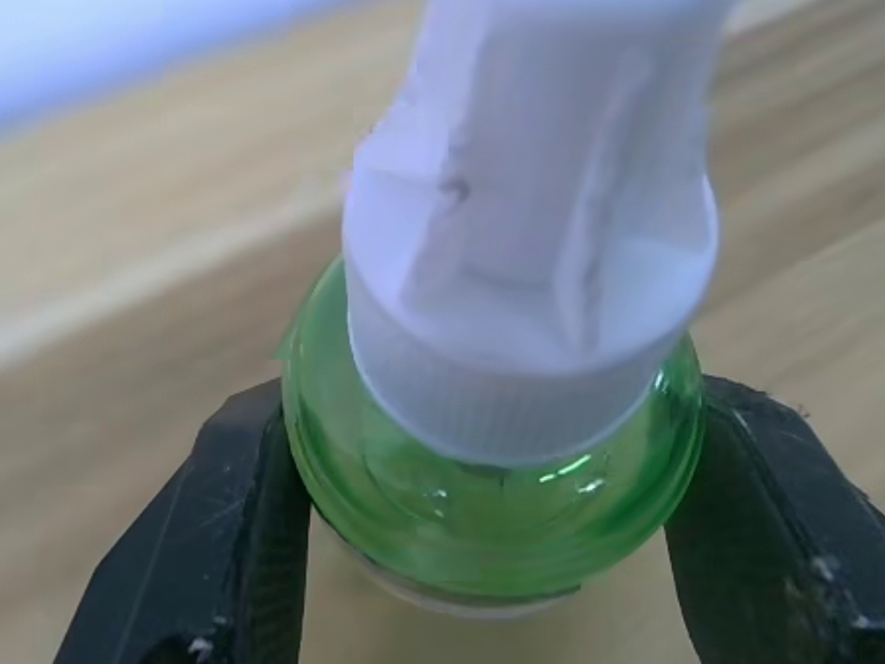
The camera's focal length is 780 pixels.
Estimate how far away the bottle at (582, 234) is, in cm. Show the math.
Real size ~ 2.8 cm
Edge pixels: (345, 216), (715, 245)
Apparent size = sqrt((715 - 345)**2 + (245 - 216)**2) = 371 px
Depth = focal length * real size / apparent size = 780 * 2.8 / 371 = 5.9 cm
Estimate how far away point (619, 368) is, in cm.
5.8
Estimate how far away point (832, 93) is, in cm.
18.2
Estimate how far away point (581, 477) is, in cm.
7.0
